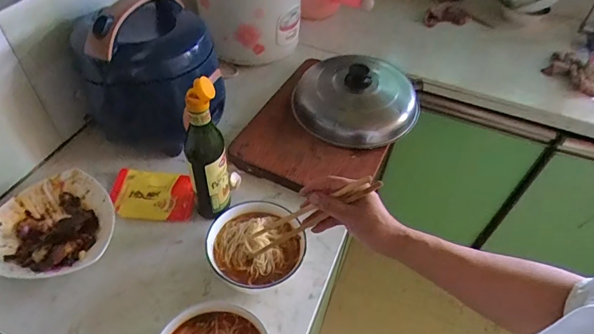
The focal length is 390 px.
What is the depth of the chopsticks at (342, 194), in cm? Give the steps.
Edges: (251, 254), (383, 182)
Physical size: about 19.9 cm
Size in pixels = sqrt((383 - 251)^2 + (254 - 182)^2) = 150 px
Distance from the camera = focal length * physical size / size in pixels = 390 * 19.9 / 150 = 51.7 cm
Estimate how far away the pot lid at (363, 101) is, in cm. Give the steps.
Edges: (291, 101), (419, 101)
Physical size: about 26.9 cm
Size in pixels = 419 - 291 = 128 px
Distance from the camera = focal length * physical size / size in pixels = 390 * 26.9 / 128 = 82.0 cm
